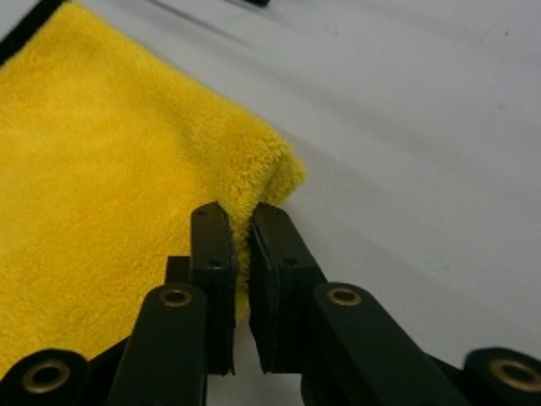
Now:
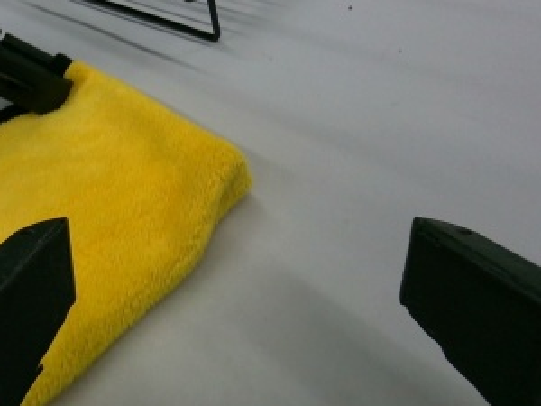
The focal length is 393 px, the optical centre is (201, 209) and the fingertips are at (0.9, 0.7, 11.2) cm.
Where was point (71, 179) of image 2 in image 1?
[83, 184]
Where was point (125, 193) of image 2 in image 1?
[156, 210]
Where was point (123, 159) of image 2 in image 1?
[150, 158]
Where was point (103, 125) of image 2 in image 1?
[123, 112]
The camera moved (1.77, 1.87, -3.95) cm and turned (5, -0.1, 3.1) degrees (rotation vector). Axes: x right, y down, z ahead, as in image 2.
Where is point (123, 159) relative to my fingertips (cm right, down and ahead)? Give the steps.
In image 1: (150, 158)
Lens distortion: small
Without the rotation = (150, 158) rotated by (-5, 0.1, -3.1) degrees = (149, 195)
Shift in y = 195 − 159 = 36 px
Pixels from centre = 195 − 209 = -14 px
Depth = (focal length × move down − pixels from centre × move ahead) ÷ shift = (393 × 1.87 − (-14) × (-3.95)) ÷ 36 = (734.91 − 55.3) ÷ 36 = 679.61 ÷ 36 = 18.9 cm
Right of the camera = (x − centre x) × depth ÷ focal length = (123 − 201) × 18.9 ÷ 393 = -3.8 cm
Down from the camera = (y − centre y) × depth ÷ focal length = (159 − 209) × 18.9 ÷ 393 = -2.4 cm
From the fingertips = (right, down, depth) − fingertips = (-3.8, -2.4, 18.9) − (0.9, 0.7, 11.2) = (-4.7, -3.1, 7.7) cm
If I closed now, would that point be between the fingertips? no
